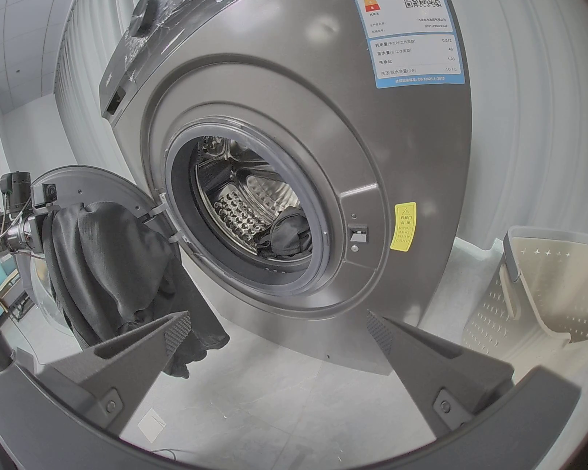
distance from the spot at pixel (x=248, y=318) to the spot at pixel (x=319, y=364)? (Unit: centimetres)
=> 24.9 cm
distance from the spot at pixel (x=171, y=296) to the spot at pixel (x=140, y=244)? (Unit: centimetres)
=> 11.1 cm
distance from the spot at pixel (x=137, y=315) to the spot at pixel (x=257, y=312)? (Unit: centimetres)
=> 31.0 cm
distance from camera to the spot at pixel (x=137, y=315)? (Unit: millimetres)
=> 193 mm
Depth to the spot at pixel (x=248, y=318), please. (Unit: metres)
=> 0.532 m
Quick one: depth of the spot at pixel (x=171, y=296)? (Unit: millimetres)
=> 263 mm
